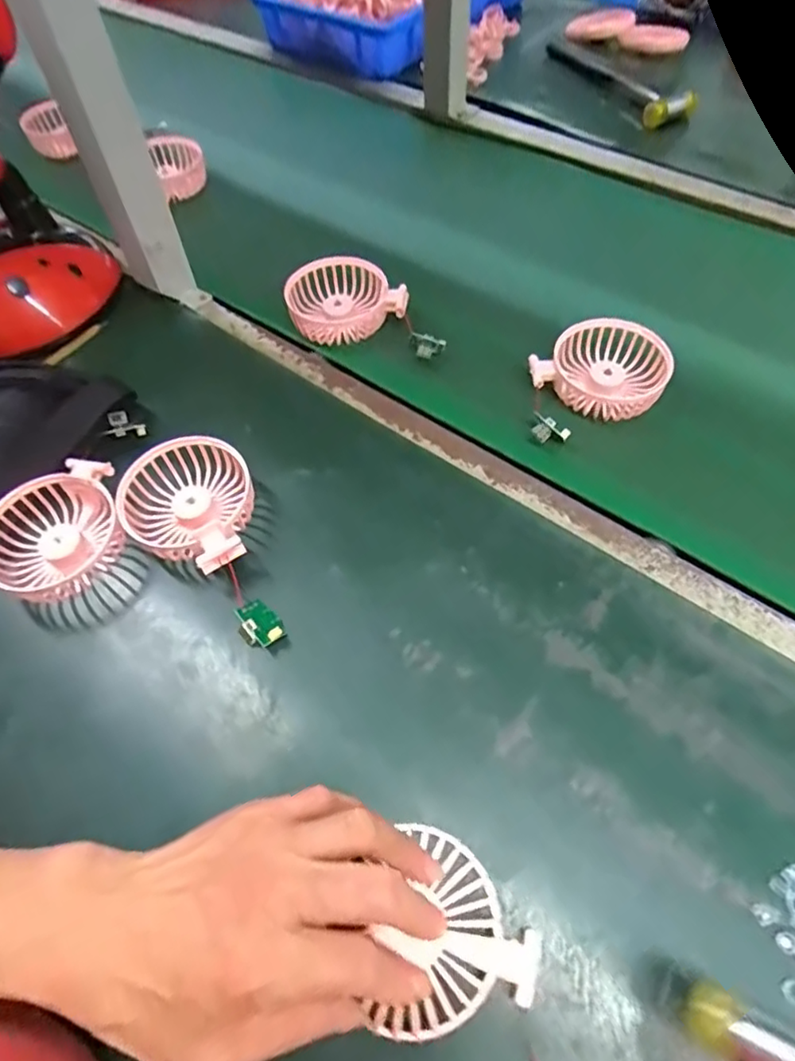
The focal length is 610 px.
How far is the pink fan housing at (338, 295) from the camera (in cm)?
53.8
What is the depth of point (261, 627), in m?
0.38
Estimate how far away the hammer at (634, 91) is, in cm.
75.1
